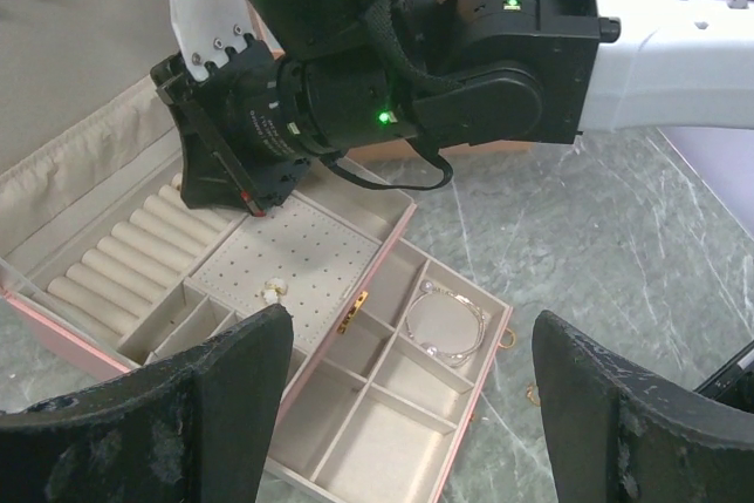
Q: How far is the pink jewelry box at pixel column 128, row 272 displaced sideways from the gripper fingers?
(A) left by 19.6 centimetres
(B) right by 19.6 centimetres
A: A
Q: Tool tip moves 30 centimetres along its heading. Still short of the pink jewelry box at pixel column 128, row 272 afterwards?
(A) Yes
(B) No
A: B
